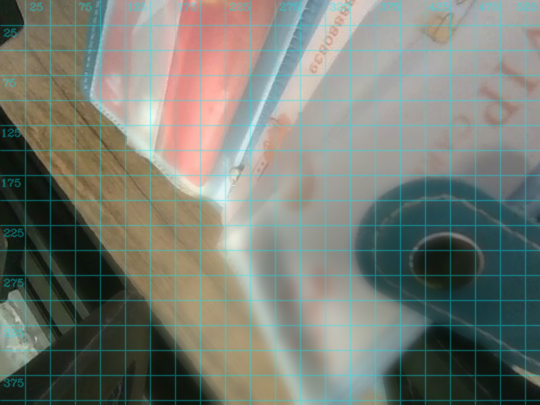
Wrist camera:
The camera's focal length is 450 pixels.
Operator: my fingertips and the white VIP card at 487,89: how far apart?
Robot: About 6.2 cm from the white VIP card at 487,89.
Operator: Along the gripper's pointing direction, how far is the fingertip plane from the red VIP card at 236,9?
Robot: Around 4.3 cm to go.
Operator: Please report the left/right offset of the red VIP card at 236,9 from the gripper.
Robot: About 0.7 cm to the left.
